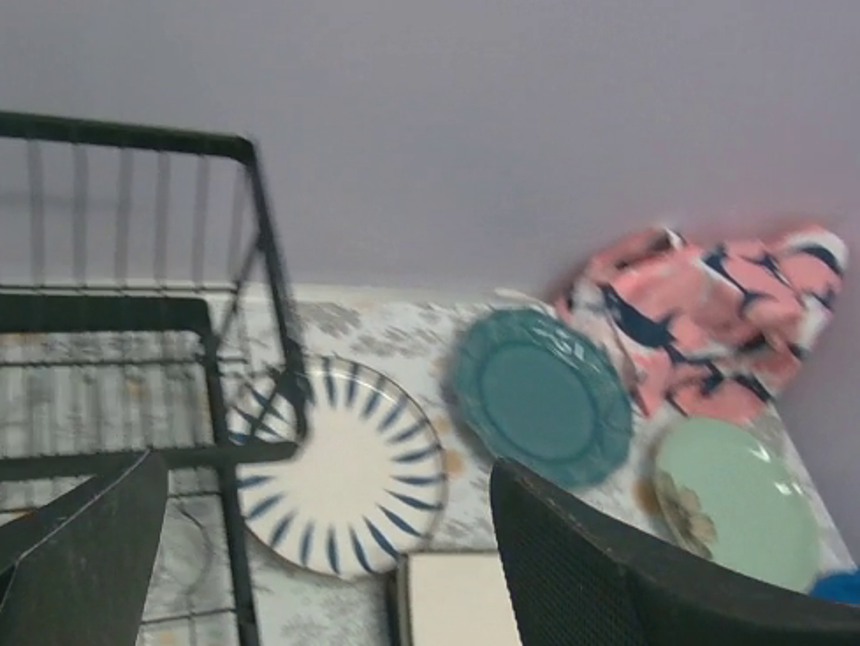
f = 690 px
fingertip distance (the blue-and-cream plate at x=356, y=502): 442 millimeters
